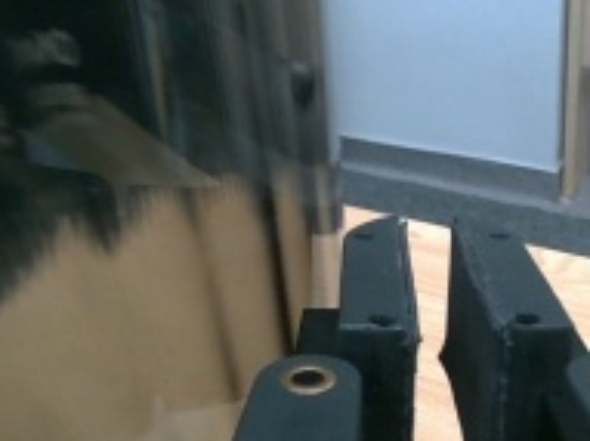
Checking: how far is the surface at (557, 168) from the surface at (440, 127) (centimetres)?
30
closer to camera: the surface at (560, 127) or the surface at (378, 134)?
surface at (560, 127)
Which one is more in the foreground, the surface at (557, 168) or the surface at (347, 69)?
surface at (557, 168)
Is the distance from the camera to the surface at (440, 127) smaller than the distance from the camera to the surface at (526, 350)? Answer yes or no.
no
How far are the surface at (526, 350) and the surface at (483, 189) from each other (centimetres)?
156
